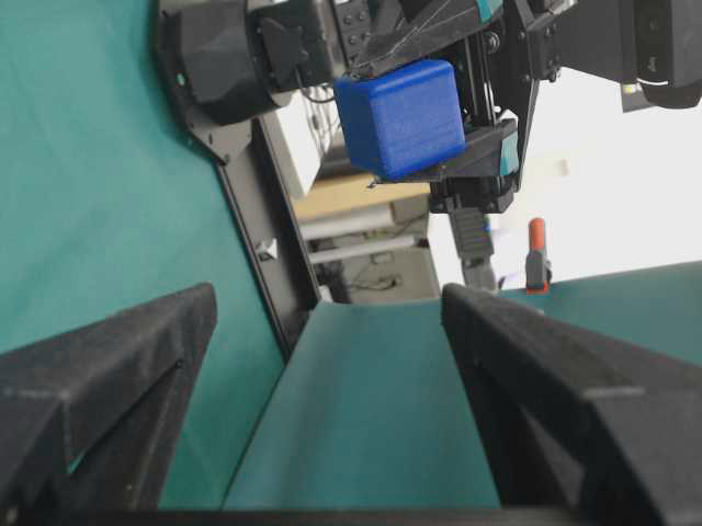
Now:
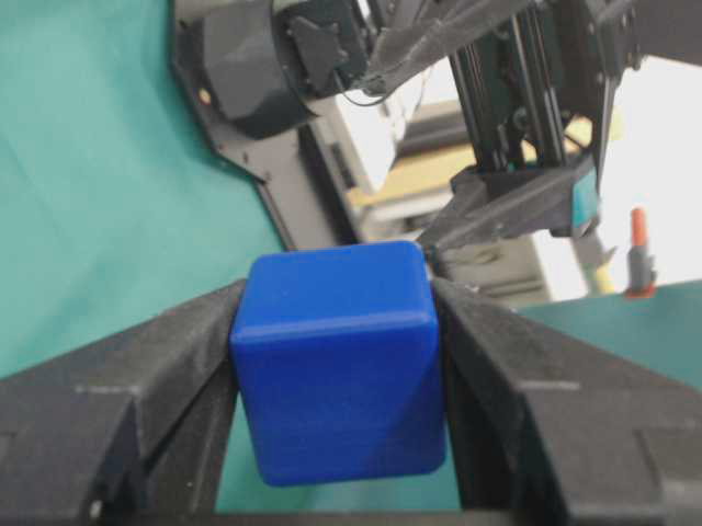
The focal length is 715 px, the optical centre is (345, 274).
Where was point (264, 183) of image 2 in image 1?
[224, 165]
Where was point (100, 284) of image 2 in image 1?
[92, 228]
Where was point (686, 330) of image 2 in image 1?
[577, 316]
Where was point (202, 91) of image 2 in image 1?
[179, 74]
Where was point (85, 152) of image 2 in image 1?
[84, 111]
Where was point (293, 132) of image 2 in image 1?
[249, 124]
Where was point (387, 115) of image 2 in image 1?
[317, 128]
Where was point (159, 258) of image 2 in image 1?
[138, 215]
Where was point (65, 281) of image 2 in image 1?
[65, 219]
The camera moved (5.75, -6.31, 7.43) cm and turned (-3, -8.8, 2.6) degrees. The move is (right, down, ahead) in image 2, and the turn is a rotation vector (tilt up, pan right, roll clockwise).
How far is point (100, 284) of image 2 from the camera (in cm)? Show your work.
Match in image 1: (92, 228)
Lens distortion: small
With the camera's turn undone = (92, 228) rotated by (3, 8.8, -2.6) degrees = (207, 202)
Disparity in x = 207 - 100 = 107 px
Pixels from centre = 207 - 345 = -138 px
Depth = (focal length × move right - pixels from centre × move ahead) / disparity = (715 × 5.75 - (-138) × 7.43) / 107 = (4111.25 - (-1025.34)) / 107 = 5136.59 / 107 = 48.0 cm
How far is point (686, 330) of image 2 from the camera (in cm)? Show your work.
Match in image 1: (577, 316)
Lens distortion: small
With the camera's turn undone = (577, 316) rotated by (3, 8.8, -2.6) degrees = (706, 266)
Disparity in y = 266 - 330 = -64 px
Pixels from centre = 266 - 274 = -8 px
Depth = (focal length × move down - pixels from centre × move ahead) / disparity = (715 × (-6.31) - (-8) × 7.43) / (-64) = (-4511.65 - (-59.44)) / (-64) = -4452.21 / (-64) = 69.6 cm
